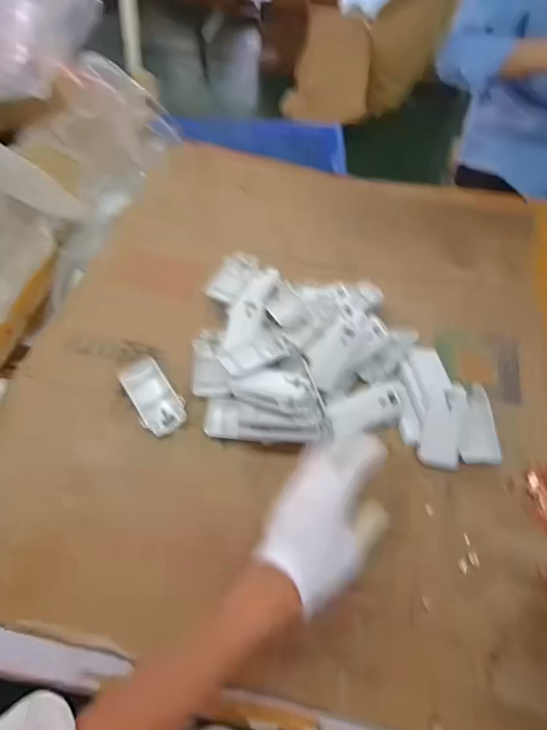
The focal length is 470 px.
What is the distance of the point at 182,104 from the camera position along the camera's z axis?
2.324 m

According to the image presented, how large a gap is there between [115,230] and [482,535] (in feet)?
2.140

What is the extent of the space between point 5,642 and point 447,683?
409 mm

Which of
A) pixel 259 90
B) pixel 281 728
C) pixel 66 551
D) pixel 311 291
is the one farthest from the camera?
pixel 259 90

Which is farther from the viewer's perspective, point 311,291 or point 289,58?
point 289,58

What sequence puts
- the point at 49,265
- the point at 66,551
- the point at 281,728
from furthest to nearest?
the point at 49,265, the point at 66,551, the point at 281,728

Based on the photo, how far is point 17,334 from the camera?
0.641m

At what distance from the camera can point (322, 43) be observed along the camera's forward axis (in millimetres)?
1993

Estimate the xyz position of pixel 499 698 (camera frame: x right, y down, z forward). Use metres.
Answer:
(0.202, 0.293, 0.440)

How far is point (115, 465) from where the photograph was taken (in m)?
0.562

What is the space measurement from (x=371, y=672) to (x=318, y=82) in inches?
91.91

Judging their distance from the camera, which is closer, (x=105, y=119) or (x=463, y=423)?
(x=463, y=423)

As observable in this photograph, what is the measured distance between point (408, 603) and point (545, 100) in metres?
0.934

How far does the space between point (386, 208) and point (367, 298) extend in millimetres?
248

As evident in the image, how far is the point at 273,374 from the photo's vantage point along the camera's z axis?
21.45 inches

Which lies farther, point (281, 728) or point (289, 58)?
point (289, 58)

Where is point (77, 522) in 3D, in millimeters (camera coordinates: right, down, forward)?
(-208, 164, 537)

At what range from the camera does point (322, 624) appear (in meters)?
0.474

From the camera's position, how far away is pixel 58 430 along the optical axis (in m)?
0.571

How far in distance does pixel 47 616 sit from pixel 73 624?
27 mm

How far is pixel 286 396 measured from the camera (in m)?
0.536

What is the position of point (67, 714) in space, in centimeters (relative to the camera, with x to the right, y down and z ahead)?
(-14.8, 25.0, 38.2)

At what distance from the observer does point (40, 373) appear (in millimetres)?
597
